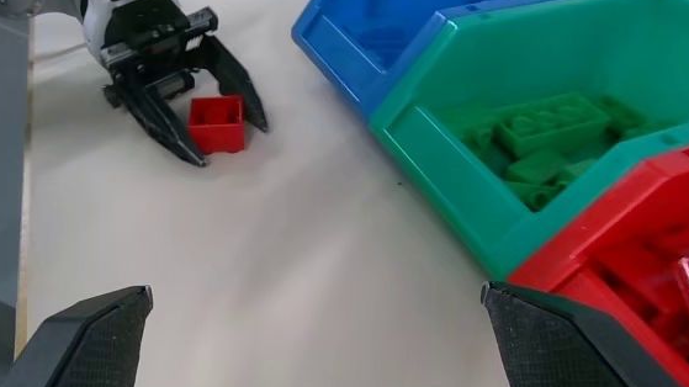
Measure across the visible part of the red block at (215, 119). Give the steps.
Physical span ≈ 3.3 cm
Endpoints: (214, 98), (218, 151)
Span in pixels = √((218 − 214)² + (151 − 98)²) = 53 px
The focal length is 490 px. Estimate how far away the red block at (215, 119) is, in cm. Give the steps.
Depth = focal length × physical span ÷ span in pixels = 490 × 3.3 ÷ 53 = 30.5 cm
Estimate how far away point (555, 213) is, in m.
0.19
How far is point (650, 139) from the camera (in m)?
0.17
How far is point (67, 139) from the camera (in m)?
0.33
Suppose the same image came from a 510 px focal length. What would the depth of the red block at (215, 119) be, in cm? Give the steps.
Depth = focal length × physical span ÷ span in pixels = 510 × 3.3 ÷ 53 = 31.8 cm
